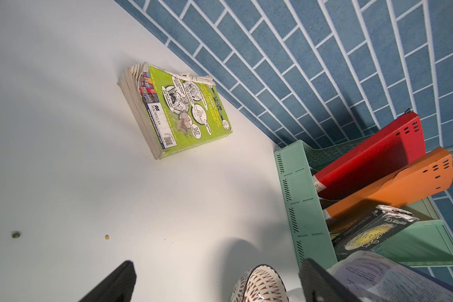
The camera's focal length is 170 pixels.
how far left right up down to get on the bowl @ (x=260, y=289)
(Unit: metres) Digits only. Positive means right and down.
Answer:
[+0.069, +0.209]
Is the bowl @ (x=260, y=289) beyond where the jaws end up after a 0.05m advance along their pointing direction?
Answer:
yes
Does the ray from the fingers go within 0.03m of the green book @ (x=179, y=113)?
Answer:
no
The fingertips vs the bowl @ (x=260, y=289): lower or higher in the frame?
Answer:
higher
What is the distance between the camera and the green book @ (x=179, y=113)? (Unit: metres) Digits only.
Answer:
0.279
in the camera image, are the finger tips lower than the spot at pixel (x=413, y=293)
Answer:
no
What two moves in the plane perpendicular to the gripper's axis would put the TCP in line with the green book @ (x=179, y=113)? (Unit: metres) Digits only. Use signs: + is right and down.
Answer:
[-0.062, -0.031]
